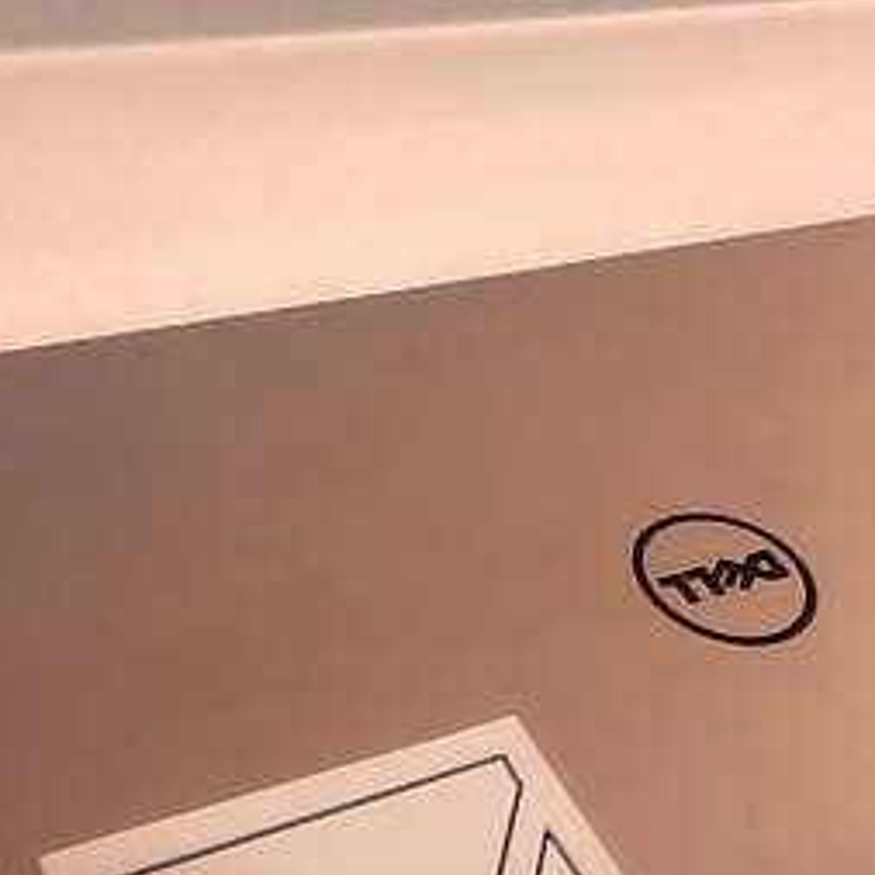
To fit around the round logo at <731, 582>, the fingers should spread 4.0 centimeters.
